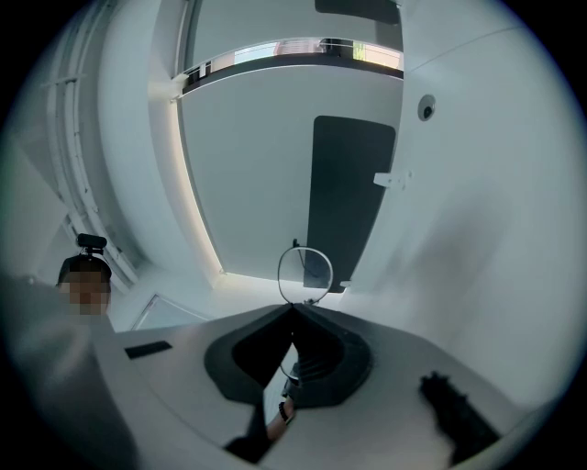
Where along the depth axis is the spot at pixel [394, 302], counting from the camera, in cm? 30.7
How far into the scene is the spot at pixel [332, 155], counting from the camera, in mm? 364
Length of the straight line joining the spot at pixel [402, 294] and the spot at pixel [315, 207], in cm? 37.1
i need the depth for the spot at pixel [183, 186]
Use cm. 68.8
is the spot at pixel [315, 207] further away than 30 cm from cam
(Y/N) Y
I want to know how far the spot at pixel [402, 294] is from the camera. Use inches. 11.2
